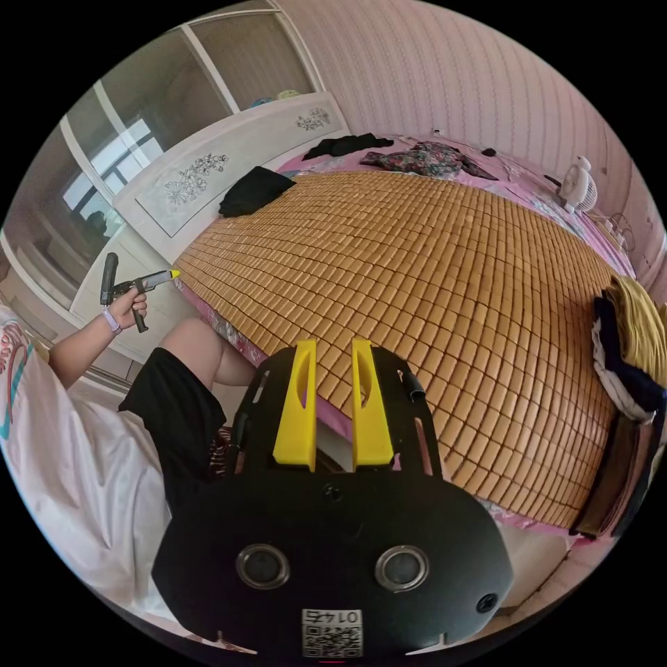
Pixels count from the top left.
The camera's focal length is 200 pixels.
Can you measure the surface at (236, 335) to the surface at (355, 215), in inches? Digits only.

18.1

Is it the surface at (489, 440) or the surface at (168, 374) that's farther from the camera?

surface at (168, 374)

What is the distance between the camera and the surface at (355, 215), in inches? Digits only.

19.5

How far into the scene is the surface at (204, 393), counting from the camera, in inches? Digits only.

14.5

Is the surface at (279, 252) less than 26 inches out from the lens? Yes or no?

yes

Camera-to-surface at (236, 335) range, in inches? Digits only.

16.8

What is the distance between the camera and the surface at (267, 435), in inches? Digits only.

2.5

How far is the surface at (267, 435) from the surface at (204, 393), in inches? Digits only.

16.1

